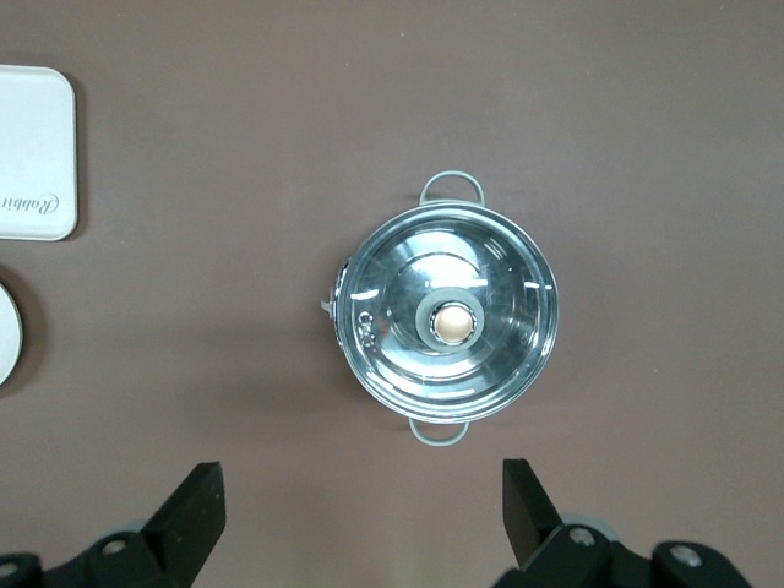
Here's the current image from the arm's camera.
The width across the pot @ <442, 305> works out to 25.0cm.
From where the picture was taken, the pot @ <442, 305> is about 48.2cm away.
